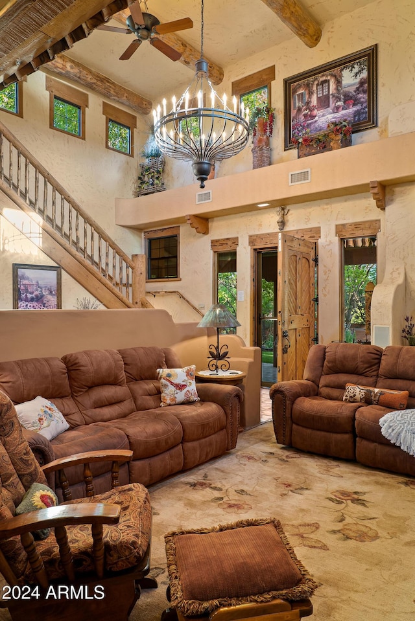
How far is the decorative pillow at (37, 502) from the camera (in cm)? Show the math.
Endpoints: (48, 486), (35, 540)
Real size: about 23.9 cm
Apparent size = sqrt((48 - 35)^2 + (540 - 486)^2) = 56 px
Focal length: about 430 px
Distance = focal length * real size / apparent size = 430 * 23.9 / 56 = 183.5 cm
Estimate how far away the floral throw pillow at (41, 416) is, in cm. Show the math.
Endpoints: (29, 401), (54, 438)
Real size: about 31.1 cm
Apparent size = sqrt((54 - 29)^2 + (438 - 401)^2) = 45 px
Distance = focal length * real size / apparent size = 430 * 31.1 / 45 = 297.2 cm
